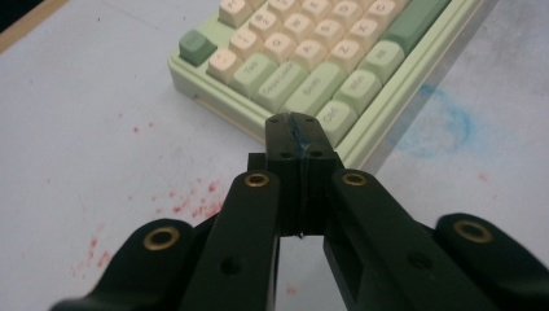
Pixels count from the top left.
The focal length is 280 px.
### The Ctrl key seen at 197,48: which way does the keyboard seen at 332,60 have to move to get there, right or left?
left

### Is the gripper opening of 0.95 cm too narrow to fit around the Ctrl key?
Yes.

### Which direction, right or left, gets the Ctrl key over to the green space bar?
right

